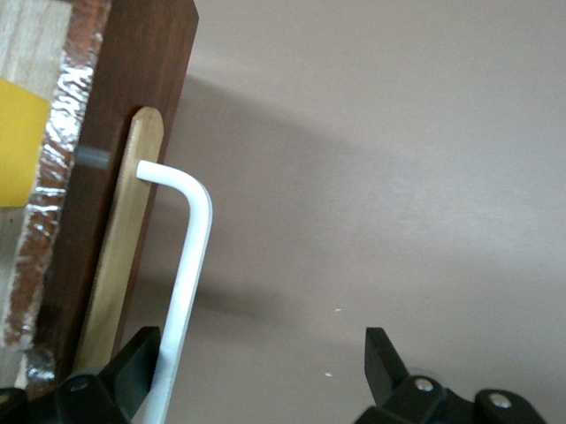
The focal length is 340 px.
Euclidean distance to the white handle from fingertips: 10 centimetres.
